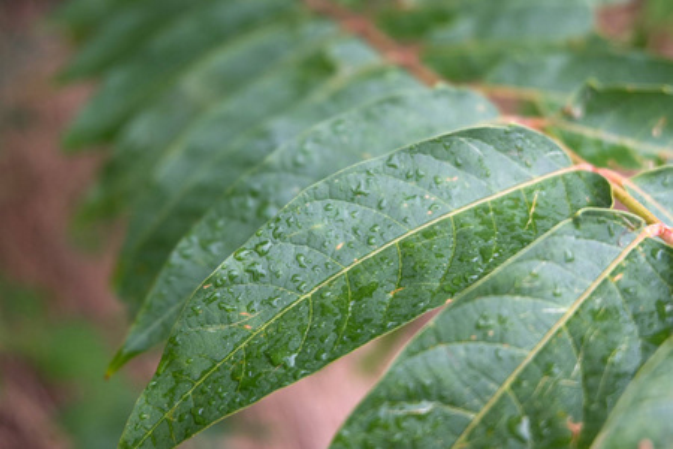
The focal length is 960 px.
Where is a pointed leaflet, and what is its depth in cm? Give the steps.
Location: (287, 184)
Edge pixels: (111, 367), (467, 92)
Apparent size = sqrt((467 - 111)^2 + (367 - 92)^2) = 450 px
Real size ≈ 10.0 cm
Depth = focal length * real size / apparent size = 960 * 10.0 / 450 = 21.3 cm
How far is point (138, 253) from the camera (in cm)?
25.6
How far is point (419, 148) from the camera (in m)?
0.191
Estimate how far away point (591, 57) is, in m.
0.278
